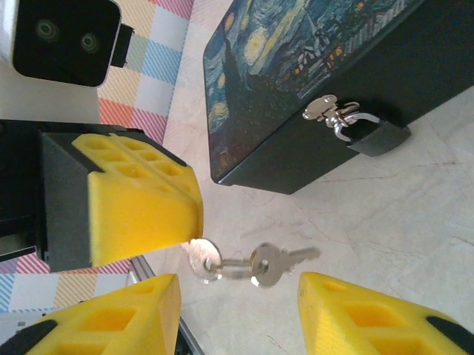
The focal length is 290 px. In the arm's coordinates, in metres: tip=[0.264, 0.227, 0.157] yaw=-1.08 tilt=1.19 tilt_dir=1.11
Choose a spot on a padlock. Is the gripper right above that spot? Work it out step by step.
Padlock: pixel (376, 137)
Where the gripper would land: (447, 290)
Error right in the picture ≈ -0.004 m
Error up in the picture ≈ 0.094 m
Picture right, in the arm's axes = (cos(yaw), sin(yaw)) = (cos(-1.08), sin(-1.08)) = (0.471, -0.882)
Picture up, in the arm's axes = (-sin(yaw), cos(yaw)) = (0.882, 0.471)
Move = error right · picture right + error up · picture up = -0.004 · (0.471, -0.882) + 0.094 · (0.882, 0.471) = (0.081, 0.048) m
Goal = tip + move = (0.264, 0.227) + (0.081, 0.048) = (0.345, 0.275) m
Distance to move = √(0.081² + 0.048²) = 0.094 m
Lined up (within 0.02 m)? 0.094 ≥ 0.02, so no
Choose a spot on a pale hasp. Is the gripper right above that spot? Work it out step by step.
Pale hasp: pixel (320, 107)
Where the gripper would land: (447, 290)
Error right in the picture ≈ -0.008 m
Error up in the picture ≈ 0.102 m
Picture right, in the arm's axes = (cos(yaw), sin(yaw)) = (cos(-1.08), sin(-1.08)) = (0.471, -0.882)
Picture up, in the arm's axes = (-sin(yaw), cos(yaw)) = (0.882, 0.471)
Move = error right · picture right + error up · picture up = -0.008 · (0.471, -0.882) + 0.102 · (0.882, 0.471) = (0.086, 0.055) m
Goal = tip + move = (0.264, 0.227) + (0.086, 0.055) = (0.350, 0.282) m
Distance to move = √(0.086² + 0.055²) = 0.102 m
Lined up (within 0.02 m)? 0.102 ≥ 0.02, so no
